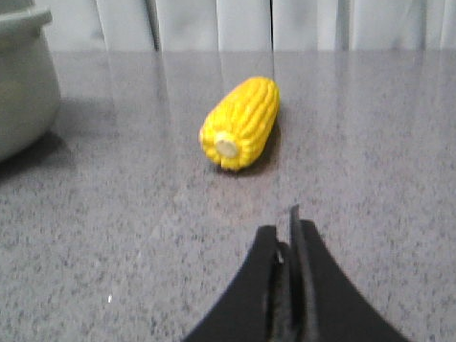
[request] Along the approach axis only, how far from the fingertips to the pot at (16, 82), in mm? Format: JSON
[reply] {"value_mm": 264}
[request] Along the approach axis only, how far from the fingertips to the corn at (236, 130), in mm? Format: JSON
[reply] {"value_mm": 238}
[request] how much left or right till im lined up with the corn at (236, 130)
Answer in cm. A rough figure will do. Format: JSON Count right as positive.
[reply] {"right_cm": -4}
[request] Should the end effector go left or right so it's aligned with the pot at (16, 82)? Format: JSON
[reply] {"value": "left"}
